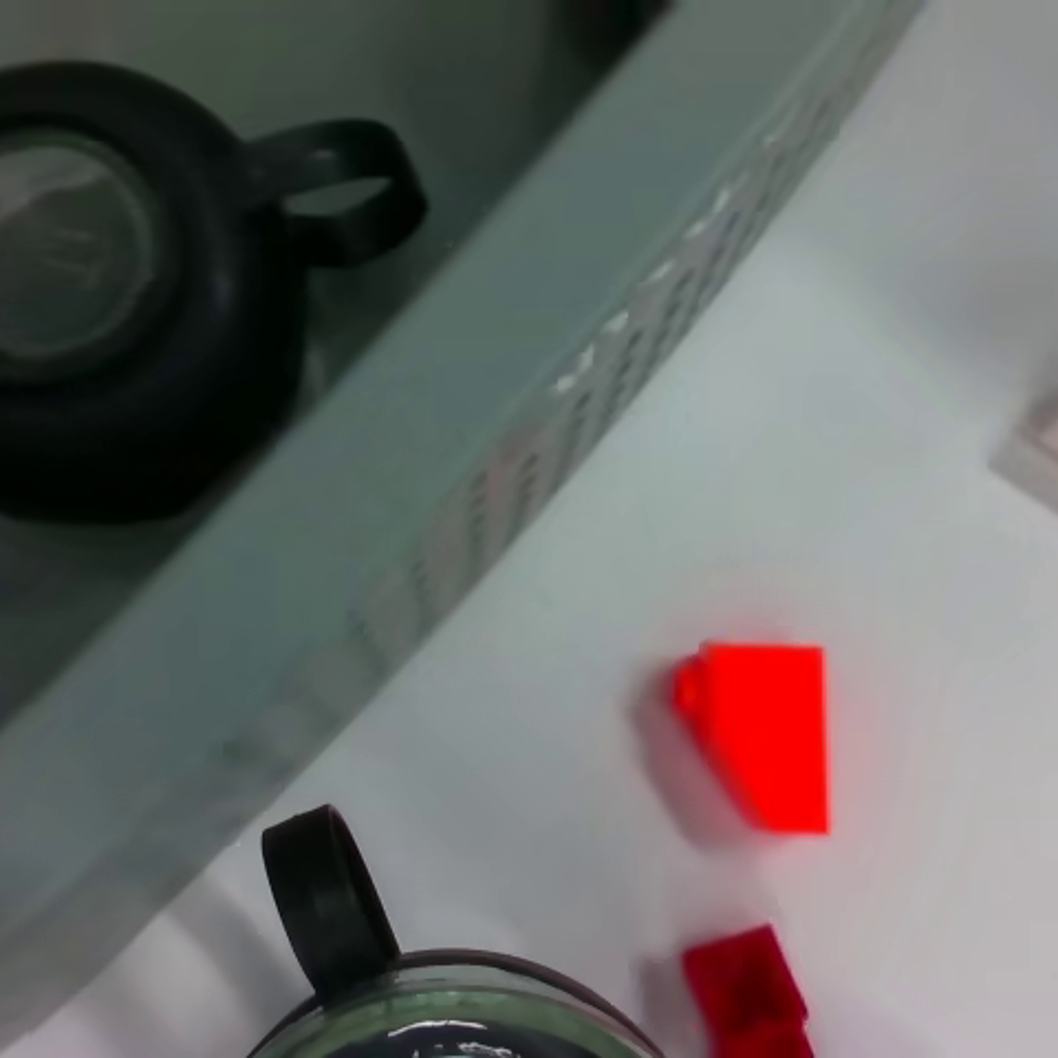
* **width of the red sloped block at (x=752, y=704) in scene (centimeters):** 2.1
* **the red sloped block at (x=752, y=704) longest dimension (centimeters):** 3.0
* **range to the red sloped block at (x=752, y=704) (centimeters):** 22.4
